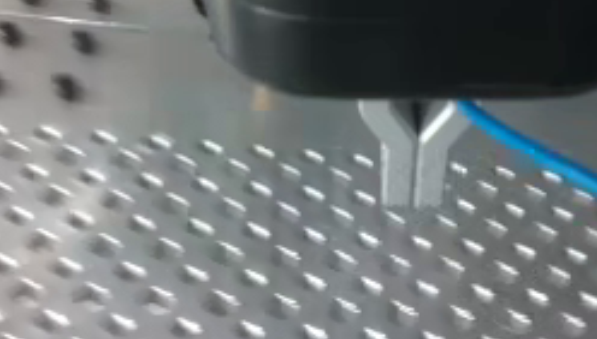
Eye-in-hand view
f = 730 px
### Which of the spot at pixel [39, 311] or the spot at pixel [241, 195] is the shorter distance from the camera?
spot at pixel [39, 311]

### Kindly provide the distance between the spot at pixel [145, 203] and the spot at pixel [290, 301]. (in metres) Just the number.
0.065

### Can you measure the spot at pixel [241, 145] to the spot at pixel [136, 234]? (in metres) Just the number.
0.057

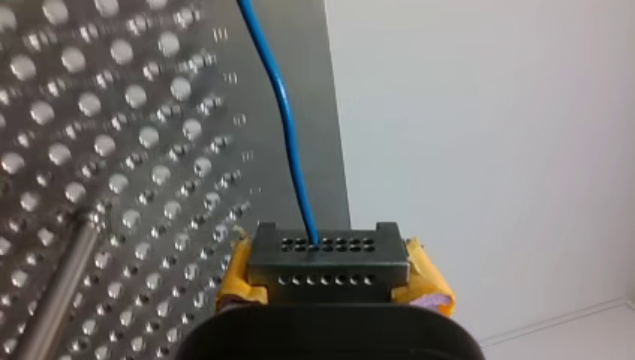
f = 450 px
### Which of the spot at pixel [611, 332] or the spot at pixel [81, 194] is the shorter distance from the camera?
spot at pixel [81, 194]

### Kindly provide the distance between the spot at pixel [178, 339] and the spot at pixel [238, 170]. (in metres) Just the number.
0.111

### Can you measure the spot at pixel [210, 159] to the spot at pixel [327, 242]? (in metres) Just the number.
0.120

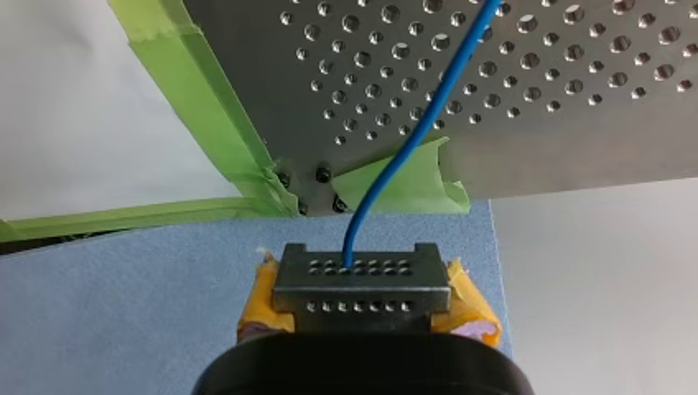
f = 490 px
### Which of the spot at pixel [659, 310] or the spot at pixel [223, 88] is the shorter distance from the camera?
spot at pixel [223, 88]

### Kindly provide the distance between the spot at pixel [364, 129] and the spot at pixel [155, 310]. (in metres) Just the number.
0.302

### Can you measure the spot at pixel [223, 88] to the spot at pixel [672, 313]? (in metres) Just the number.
0.617

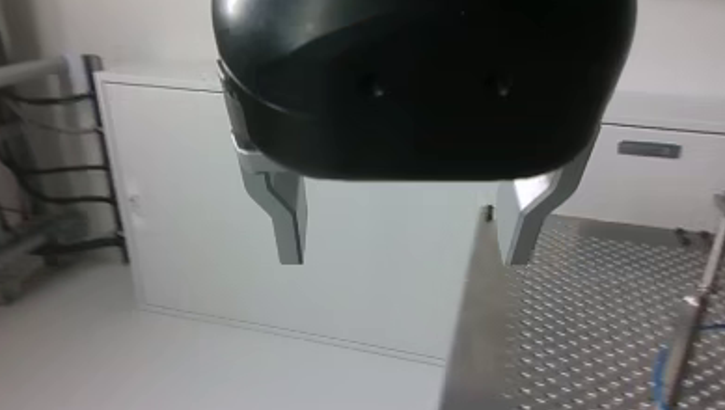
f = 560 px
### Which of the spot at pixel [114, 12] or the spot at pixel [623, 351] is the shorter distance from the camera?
spot at pixel [623, 351]

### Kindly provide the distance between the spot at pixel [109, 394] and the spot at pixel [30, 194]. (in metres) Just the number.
0.804

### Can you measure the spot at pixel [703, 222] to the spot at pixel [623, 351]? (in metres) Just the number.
0.813

